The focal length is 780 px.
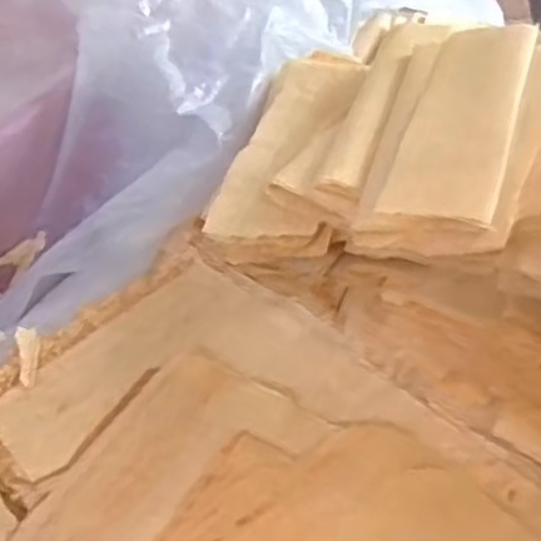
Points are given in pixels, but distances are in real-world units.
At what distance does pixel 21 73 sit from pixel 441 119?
22.81 inches

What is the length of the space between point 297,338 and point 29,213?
16.17 inches

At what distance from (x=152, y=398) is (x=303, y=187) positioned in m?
0.24

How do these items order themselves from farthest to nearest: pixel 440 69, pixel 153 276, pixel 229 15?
pixel 229 15, pixel 153 276, pixel 440 69

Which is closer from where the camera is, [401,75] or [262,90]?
[401,75]

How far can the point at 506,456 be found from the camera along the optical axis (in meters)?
0.68

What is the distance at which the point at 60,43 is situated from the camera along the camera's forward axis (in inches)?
39.02

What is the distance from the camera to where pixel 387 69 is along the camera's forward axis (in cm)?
80.3

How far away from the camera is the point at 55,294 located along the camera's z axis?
2.851ft

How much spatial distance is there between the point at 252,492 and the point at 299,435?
0.218ft

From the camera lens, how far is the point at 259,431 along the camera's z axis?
0.70 m

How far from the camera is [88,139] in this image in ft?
3.13

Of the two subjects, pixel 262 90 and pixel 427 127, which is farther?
pixel 262 90

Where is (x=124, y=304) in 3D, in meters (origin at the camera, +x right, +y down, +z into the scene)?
(-0.154, 0.035, 0.831)

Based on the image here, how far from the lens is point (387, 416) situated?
705mm

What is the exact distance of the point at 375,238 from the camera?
2.136 ft

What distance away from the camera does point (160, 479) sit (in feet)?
2.23

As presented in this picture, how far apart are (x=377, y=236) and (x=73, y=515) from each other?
33.6 cm

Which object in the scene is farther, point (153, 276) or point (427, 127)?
point (153, 276)

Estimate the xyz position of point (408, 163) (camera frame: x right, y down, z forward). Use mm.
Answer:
(117, -91, 662)

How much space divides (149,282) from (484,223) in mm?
393

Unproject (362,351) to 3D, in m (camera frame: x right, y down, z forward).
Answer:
(0.086, 0.074, 0.751)

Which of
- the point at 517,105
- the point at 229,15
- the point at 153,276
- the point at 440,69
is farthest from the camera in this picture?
the point at 229,15
